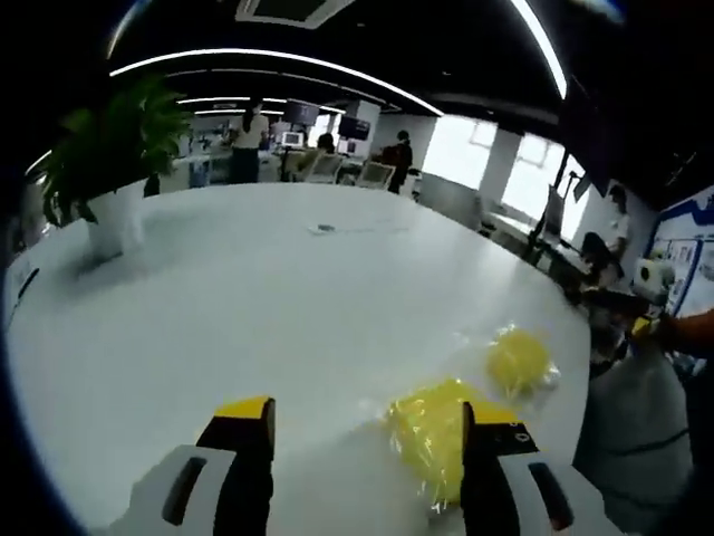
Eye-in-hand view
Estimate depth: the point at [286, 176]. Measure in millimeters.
The point at [286, 176] sits about 2825 millimeters away.
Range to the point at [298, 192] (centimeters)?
It's about 76.4 centimeters away.
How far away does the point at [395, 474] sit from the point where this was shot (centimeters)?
Approximately 13.5 centimeters.
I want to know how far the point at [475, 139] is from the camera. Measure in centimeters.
Roughly 400.8 centimeters from the viewpoint.
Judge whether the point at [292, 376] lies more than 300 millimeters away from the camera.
Nope
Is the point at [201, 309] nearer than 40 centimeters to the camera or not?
Yep
